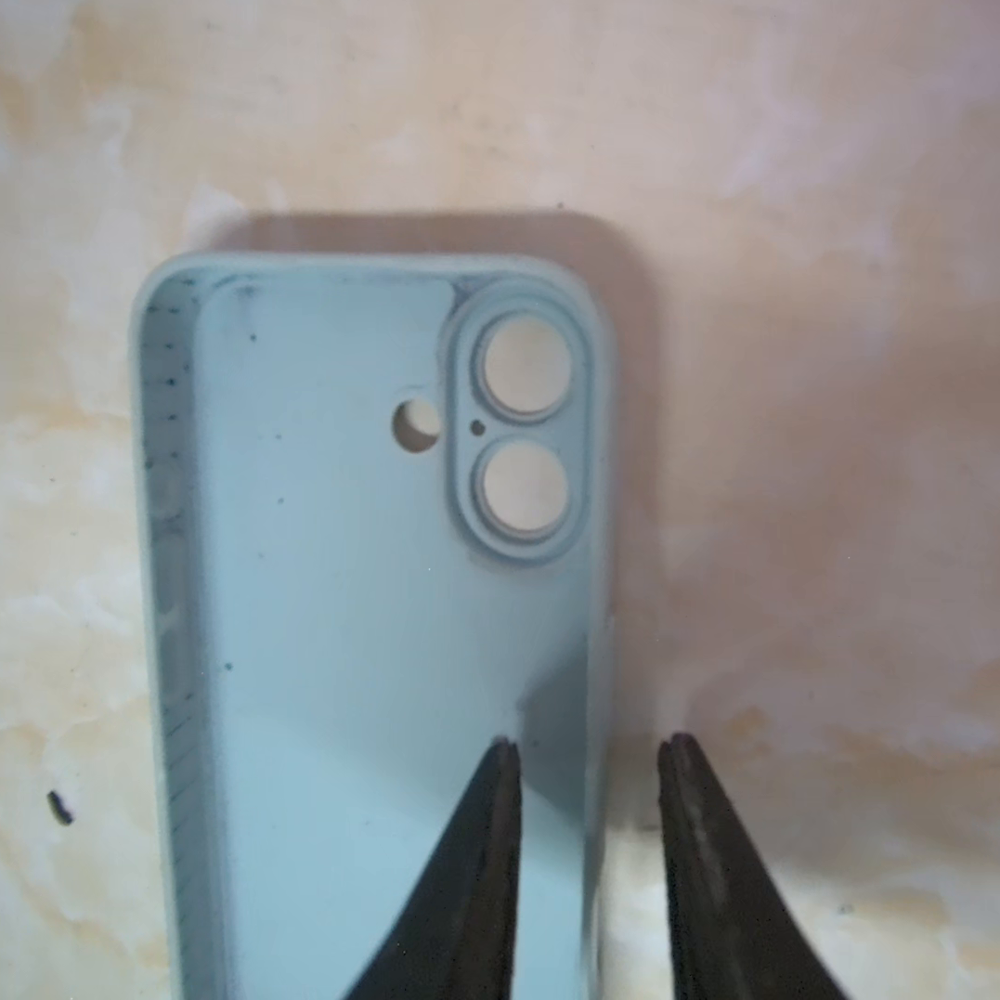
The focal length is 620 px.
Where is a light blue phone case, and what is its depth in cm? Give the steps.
Location: (369, 630)
Opposite edges: (151, 627), (604, 627)
Span in the image = 604 - 151 = 453 px
True span ≈ 7.6 cm
Distance = focal length · true span / span in the image = 620 · 7.6 / 453 = 10.4 cm
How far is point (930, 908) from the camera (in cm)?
9.6
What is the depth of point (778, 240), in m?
0.088
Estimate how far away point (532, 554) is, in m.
0.098
